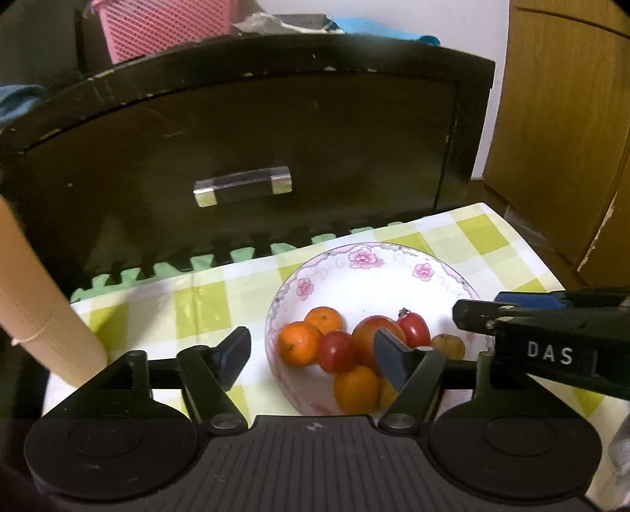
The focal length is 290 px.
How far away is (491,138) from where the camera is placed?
742mm

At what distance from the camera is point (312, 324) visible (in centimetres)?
21.4

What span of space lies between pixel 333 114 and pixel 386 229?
0.149 meters

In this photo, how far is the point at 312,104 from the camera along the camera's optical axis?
0.235 metres

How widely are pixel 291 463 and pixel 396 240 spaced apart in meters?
0.302

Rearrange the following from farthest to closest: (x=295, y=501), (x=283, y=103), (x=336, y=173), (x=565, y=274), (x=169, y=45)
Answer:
(x=565, y=274)
(x=169, y=45)
(x=336, y=173)
(x=283, y=103)
(x=295, y=501)

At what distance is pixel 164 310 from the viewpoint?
0.268m

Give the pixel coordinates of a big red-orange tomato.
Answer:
[368,334]

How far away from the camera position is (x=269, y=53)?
0.192 meters

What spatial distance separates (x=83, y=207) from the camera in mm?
235

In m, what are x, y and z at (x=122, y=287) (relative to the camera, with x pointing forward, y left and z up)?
(0.286, 0.221, -0.025)

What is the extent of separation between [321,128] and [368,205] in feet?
0.362

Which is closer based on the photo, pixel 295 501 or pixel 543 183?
pixel 295 501

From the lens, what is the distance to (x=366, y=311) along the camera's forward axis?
0.855 feet

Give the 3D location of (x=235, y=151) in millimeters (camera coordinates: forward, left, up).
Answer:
(250, 73, 105)

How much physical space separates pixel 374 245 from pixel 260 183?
4.81 inches

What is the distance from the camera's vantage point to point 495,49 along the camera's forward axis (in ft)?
1.773

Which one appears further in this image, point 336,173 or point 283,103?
point 336,173
